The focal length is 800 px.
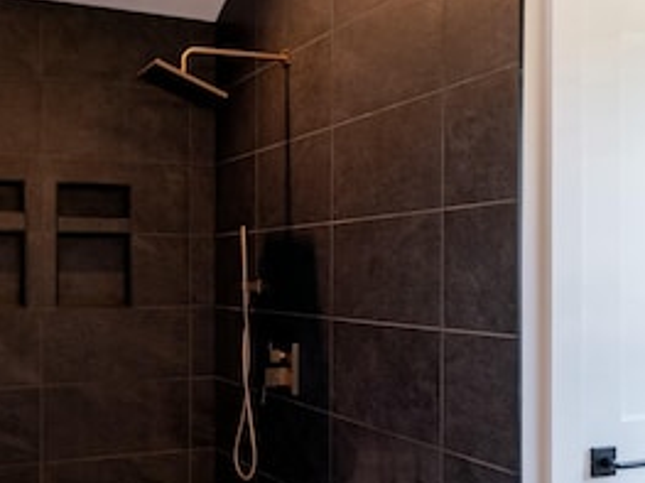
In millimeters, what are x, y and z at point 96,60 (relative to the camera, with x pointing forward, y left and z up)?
(3430, 958, 760)

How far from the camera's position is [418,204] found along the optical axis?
218 centimetres

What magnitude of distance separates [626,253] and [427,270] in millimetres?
485

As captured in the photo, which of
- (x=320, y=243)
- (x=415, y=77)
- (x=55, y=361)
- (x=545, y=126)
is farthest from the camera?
(x=55, y=361)

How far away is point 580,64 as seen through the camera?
1.91 meters

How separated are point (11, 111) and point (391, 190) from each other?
1.80 metres

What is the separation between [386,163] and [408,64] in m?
0.27

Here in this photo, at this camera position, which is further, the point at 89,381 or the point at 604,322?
the point at 89,381

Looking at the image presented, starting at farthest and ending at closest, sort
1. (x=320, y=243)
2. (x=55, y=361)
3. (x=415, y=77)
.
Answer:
(x=55, y=361) → (x=320, y=243) → (x=415, y=77)

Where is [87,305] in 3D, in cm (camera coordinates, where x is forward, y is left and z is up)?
(345, 103, -28)

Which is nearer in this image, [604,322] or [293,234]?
[604,322]

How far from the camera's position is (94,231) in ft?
11.2

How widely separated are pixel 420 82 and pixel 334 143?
48 centimetres

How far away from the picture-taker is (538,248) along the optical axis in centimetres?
185

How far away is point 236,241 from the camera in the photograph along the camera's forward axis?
3.38 m

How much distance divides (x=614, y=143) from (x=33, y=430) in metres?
2.49

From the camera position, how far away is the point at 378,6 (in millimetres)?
2403

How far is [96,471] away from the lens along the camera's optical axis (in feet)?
10.9

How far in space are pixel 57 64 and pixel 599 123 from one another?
230 centimetres

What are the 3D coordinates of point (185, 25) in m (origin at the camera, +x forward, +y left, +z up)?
(3.61, 0.61, 0.95)

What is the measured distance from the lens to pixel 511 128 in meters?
1.88

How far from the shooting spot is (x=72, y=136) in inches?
133

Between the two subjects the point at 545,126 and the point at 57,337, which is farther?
the point at 57,337
